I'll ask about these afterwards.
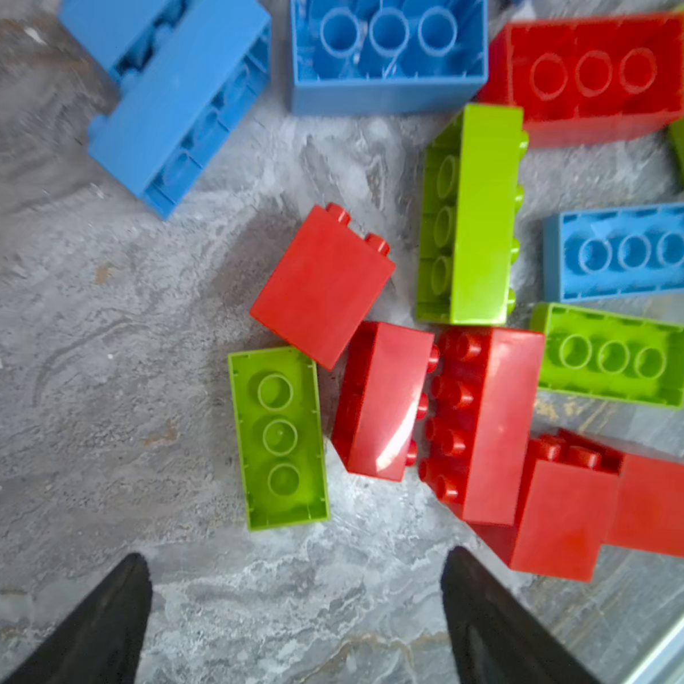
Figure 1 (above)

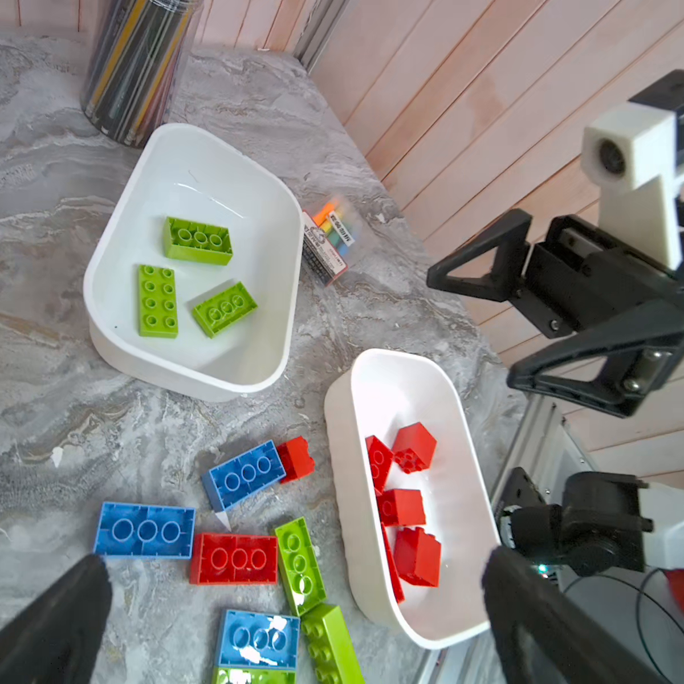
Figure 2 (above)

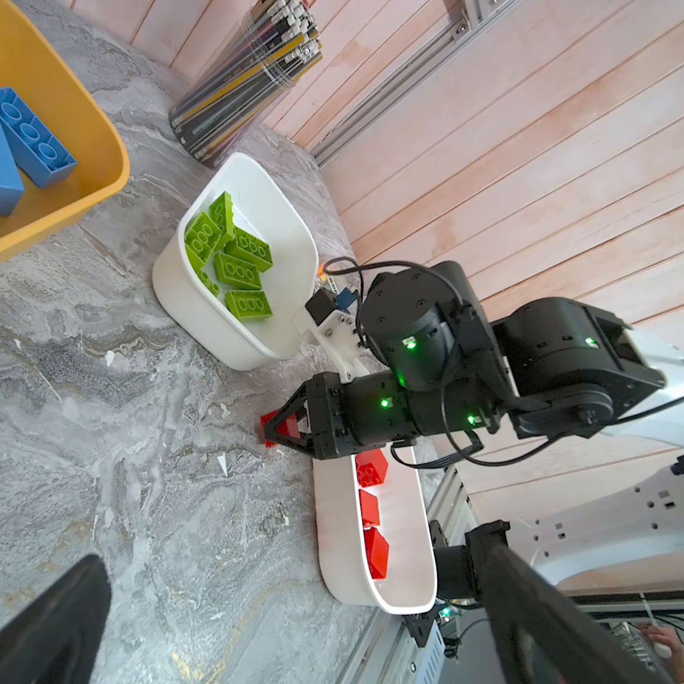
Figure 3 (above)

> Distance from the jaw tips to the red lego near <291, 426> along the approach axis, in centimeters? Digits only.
25.9
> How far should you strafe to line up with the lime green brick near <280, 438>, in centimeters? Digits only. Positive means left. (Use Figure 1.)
0.4
